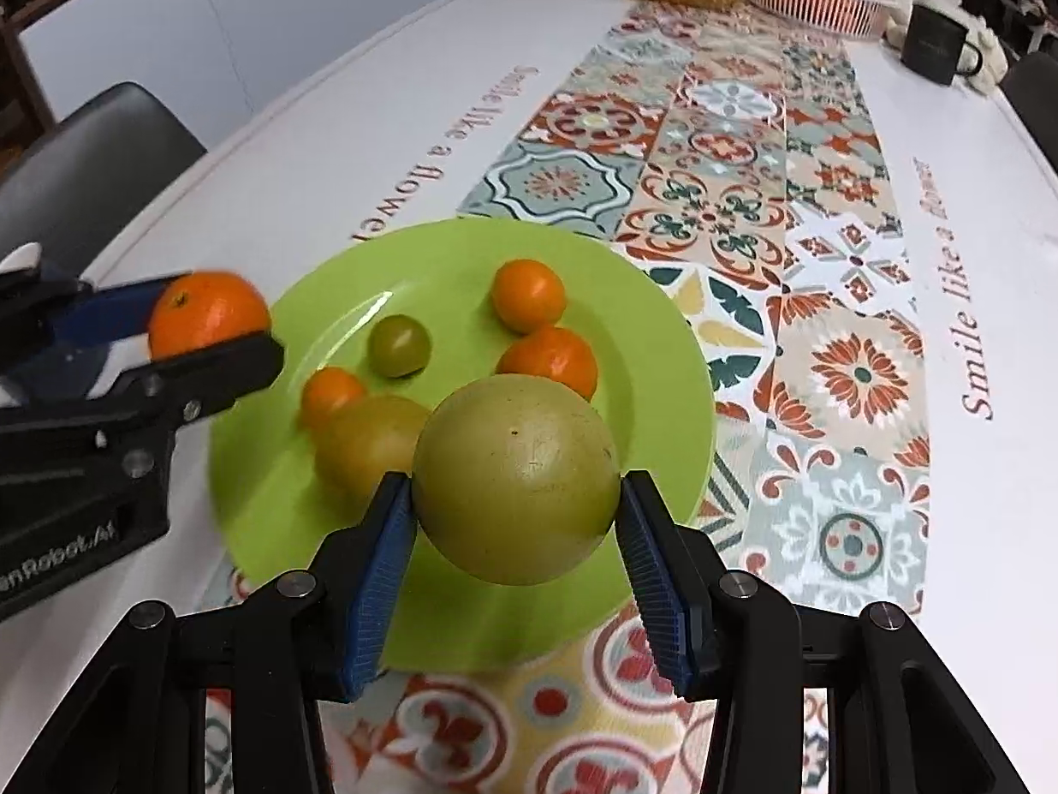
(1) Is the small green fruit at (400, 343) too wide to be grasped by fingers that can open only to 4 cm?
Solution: No.
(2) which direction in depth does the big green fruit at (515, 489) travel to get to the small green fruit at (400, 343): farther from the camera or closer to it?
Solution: Farther.
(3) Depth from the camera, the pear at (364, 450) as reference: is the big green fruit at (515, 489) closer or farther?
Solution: Closer.
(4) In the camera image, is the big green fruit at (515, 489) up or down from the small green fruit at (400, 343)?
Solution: Down.
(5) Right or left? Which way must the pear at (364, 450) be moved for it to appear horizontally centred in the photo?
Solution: Right.
